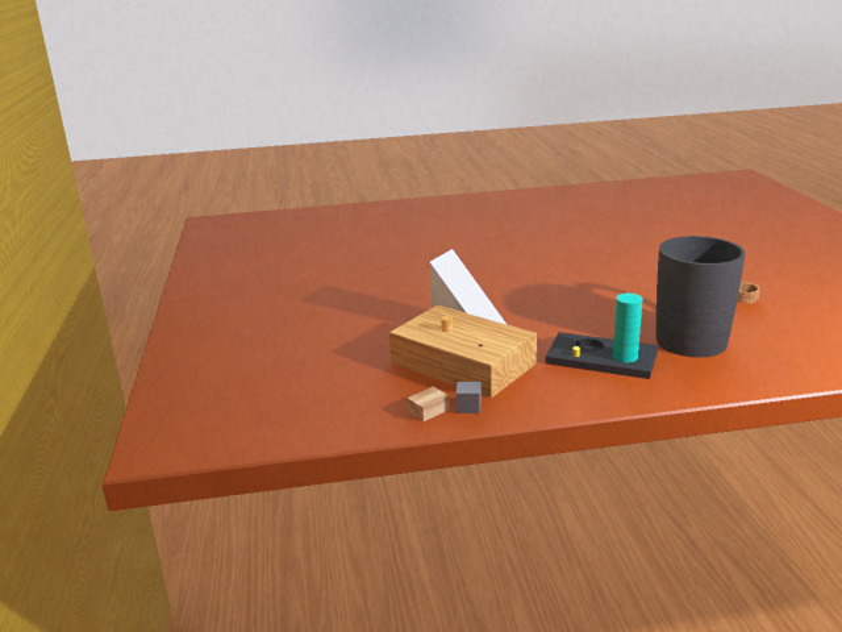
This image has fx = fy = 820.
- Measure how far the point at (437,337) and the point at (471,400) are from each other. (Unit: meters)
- 0.093 m
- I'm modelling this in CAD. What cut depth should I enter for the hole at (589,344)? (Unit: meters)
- 0.008 m
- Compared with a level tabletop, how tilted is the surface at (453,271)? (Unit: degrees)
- 47 deg
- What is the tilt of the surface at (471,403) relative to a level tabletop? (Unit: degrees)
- 90 deg
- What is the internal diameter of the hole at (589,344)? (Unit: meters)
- 0.029 m
